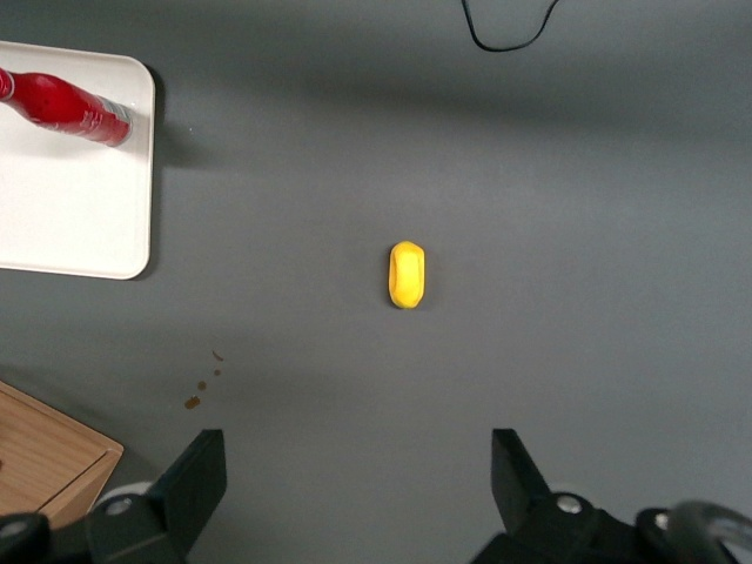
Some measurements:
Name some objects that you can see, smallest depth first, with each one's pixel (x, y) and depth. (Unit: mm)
1. red bottle: [51, 102], 420 mm
2. wooden box: [55, 465], 515 mm
3. yellow computer mouse: [407, 257], 538 mm
4. white tray: [69, 205], 558 mm

